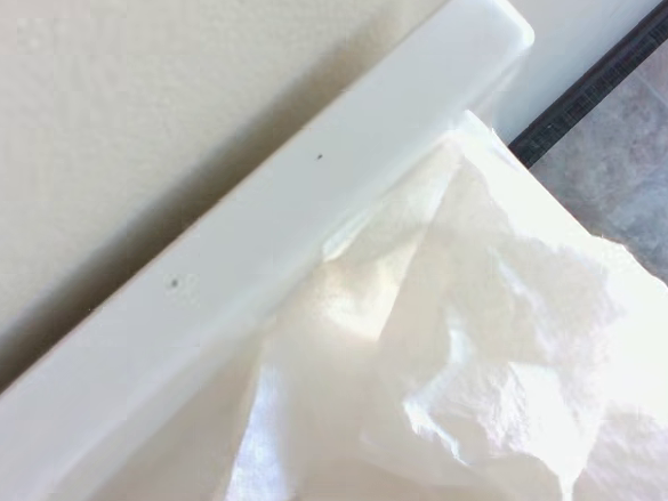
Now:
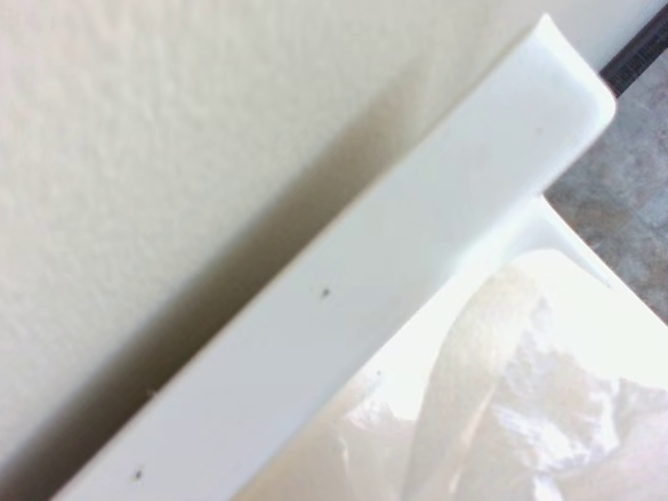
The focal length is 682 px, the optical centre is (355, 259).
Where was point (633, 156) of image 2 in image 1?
[605, 164]
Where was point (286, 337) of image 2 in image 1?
[288, 192]
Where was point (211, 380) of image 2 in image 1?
[233, 220]
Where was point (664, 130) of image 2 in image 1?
[635, 140]
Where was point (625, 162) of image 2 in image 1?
[597, 169]
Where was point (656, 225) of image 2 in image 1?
[624, 228]
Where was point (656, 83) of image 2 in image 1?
[629, 95]
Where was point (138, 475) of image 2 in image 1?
[179, 285]
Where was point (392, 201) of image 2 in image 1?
[368, 98]
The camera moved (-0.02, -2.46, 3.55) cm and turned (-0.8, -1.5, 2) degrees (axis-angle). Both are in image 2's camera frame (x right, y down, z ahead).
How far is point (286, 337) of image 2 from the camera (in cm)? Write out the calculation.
In image 1: (288, 192)
Lens distortion: small
Without the rotation = (288, 192) rotated by (0.8, 1.5, -2) degrees = (303, 185)
Disparity in y = 185 - 337 = -152 px
Pixels from centre = 185 - 259 = -74 px
Depth = (focal length × move down - pixels from centre × move ahead) / disparity = (682 × (-2.46) - (-74) × 3.55) / (-152) = (-1677.72 - (-262.7)) / (-152) = -1415.02 / (-152) = 9.3 cm
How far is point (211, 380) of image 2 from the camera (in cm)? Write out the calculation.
In image 1: (233, 220)
Lens distortion: small
Without the rotation = (233, 220) rotated by (0.8, 1.5, -2) degrees = (250, 215)
Disparity in y = 215 - 380 = -165 px
Pixels from centre = 215 - 259 = -44 px
Depth = (focal length × move down - pixels from centre × move ahead) / disparity = (682 × (-2.46) - (-44) × 3.55) / (-165) = (-1677.72 - (-156.2)) / (-165) = -1521.52 / (-165) = 9.2 cm
